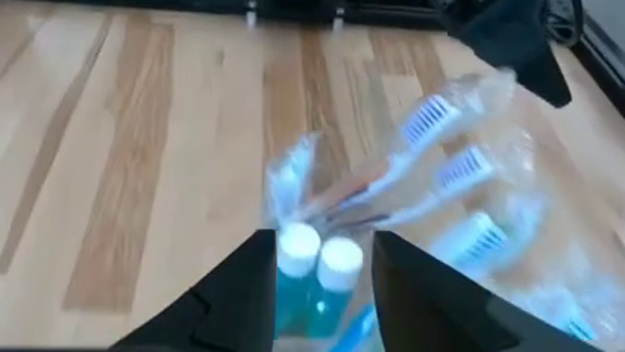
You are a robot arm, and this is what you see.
Input: I need to know which is nearer the camera, the point at (428, 50) or the point at (610, 261).
(A) the point at (428, 50)
(B) the point at (610, 261)
Output: B
Input: I need to know which is nearer the camera, the point at (255, 266) or the point at (176, 258).
(A) the point at (255, 266)
(B) the point at (176, 258)
Output: A
Input: I need to know which is nearer the camera, the point at (521, 99) or the point at (46, 322).
(A) the point at (521, 99)
(B) the point at (46, 322)
Output: B
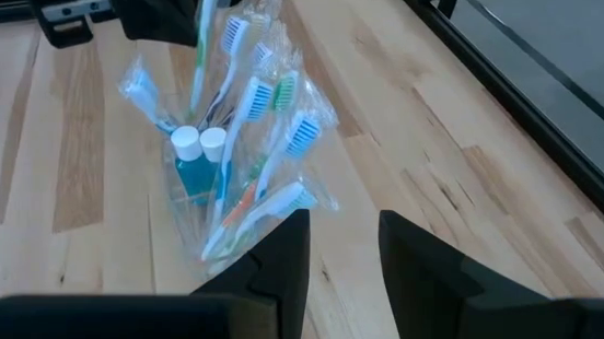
Input: I need to know which is nearer the camera, the point at (395, 77) or the point at (521, 23).
(A) the point at (521, 23)
(B) the point at (395, 77)
Output: B
Input: I need to know which is nearer the camera, the point at (91, 106) or the point at (9, 6).
(A) the point at (91, 106)
(B) the point at (9, 6)
Output: A
Input: I need to know which is nearer the camera, the point at (465, 130) or the point at (33, 268).
(A) the point at (33, 268)
(B) the point at (465, 130)
Output: A
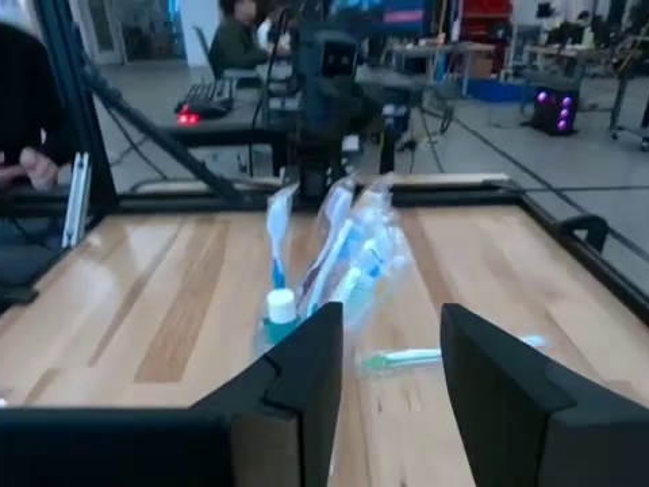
Input: I need to know which is nearer the camera, the point at (53, 66) or the point at (415, 359).
(A) the point at (53, 66)
(B) the point at (415, 359)
Output: B
Input: I need to know which is nearer the camera, the point at (0, 194) or the point at (433, 418).
(A) the point at (0, 194)
(B) the point at (433, 418)
Output: B
Input: I need to know which is nearer the camera, the point at (135, 125) or the point at (530, 364).
(A) the point at (530, 364)
(B) the point at (135, 125)
Output: A
